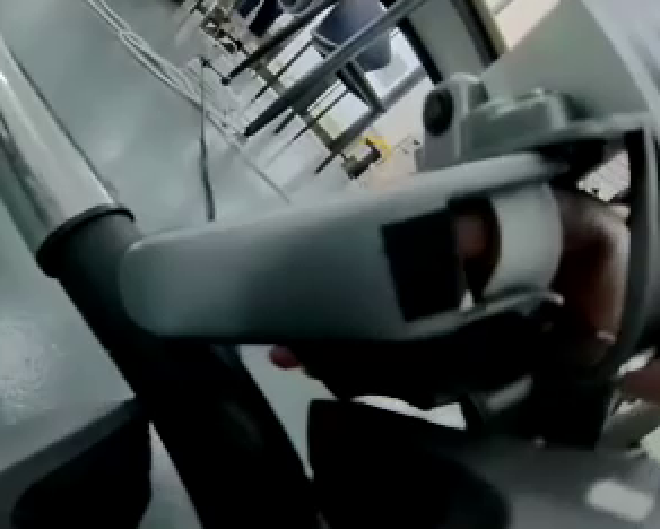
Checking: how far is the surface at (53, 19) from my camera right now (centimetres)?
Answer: 30.6
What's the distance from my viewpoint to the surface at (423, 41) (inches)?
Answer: 50.7
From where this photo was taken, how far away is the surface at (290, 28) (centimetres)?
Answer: 119.9
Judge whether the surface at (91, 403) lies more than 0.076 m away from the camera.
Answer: yes
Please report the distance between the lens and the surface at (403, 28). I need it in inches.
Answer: 48.9
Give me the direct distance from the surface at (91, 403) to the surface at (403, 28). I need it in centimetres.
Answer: 156.2
